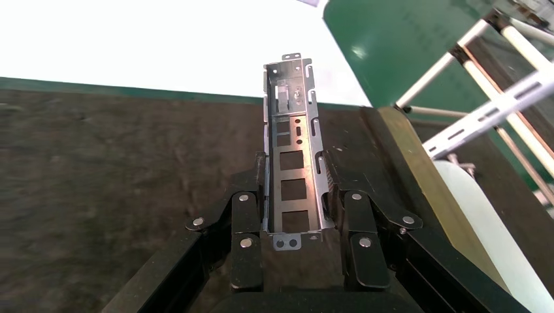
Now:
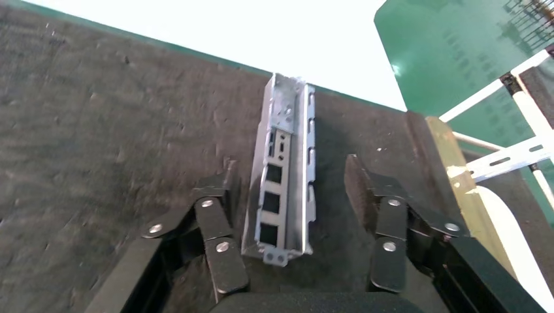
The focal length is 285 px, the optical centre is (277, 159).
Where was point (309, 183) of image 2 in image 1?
moved
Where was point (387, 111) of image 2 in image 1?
[342, 110]
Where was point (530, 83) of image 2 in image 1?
[476, 51]
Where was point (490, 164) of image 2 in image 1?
[448, 138]
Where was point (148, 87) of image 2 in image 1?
[108, 138]
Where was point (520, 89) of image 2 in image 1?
[469, 59]
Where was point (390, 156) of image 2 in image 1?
[351, 153]
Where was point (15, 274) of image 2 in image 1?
out of view
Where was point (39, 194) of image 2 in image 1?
[18, 266]
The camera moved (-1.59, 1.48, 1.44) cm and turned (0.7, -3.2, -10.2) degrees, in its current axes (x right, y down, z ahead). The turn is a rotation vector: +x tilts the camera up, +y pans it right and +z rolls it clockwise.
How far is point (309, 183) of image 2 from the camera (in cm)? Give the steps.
Same point in image 1: it moved, so can't triangulate
Depth ≈ 17.2 cm
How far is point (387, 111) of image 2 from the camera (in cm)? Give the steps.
Same point in image 1: (342, 110)
Lens distortion: small
With the camera's turn undone = (342, 110) rotated by (-0.7, 3.2, 10.2) degrees = (366, 127)
Parallax in x = 366 − 387 = -21 px
Pixels from centre = 366 − 277 = 89 px
Depth = (focal length × move right − pixels from centre × move ahead) ÷ parallax = (285 × (-1.59) − 89 × 1.44) ÷ (-21) = (-453.15 − 128.16) ÷ (-21) = -581.31 ÷ (-21) = 27.7 cm
